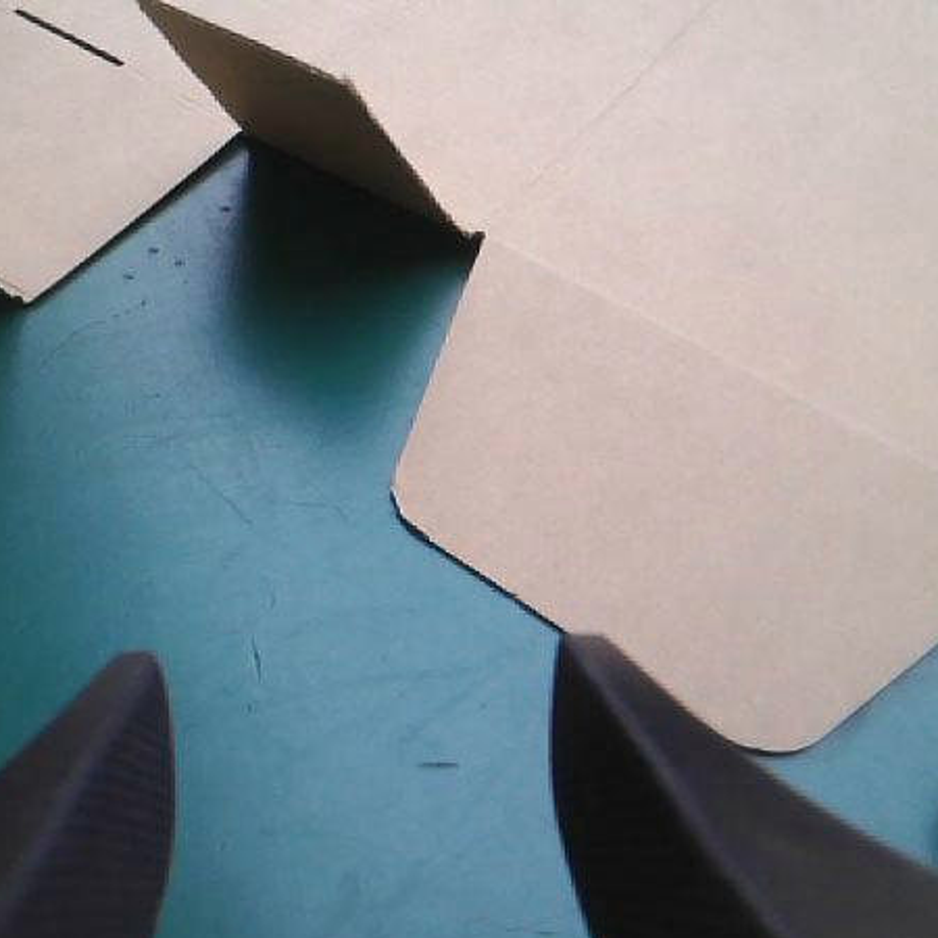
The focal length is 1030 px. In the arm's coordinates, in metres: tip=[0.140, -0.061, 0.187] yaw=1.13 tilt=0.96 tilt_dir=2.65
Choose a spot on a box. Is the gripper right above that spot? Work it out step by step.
Box: at (730, 313)
Where the gripper would land: (323, 920)
Error right in the image: about 0.128 m
Error up in the image: about 0.170 m
Image right, in the arm's axes = (cos(yaw), sin(yaw)) = (cos(1.13), sin(1.13)) = (0.427, 0.904)
Image up, in the arm's axes = (-sin(yaw), cos(yaw)) = (-0.904, 0.427)
Move = error right * image right + error up * image up = 0.128 * (0.427, 0.904) + 0.170 * (-0.904, 0.427) = (-0.099, 0.188) m
Goal = tip + move = (0.140, -0.061) + (-0.099, 0.188) = (0.041, 0.127) m
Distance to move = sqrt((-0.099)^2 + 0.188^2) = 0.212 m
Lined up (within 0.02 m)? 0.212 >= 0.02, so no
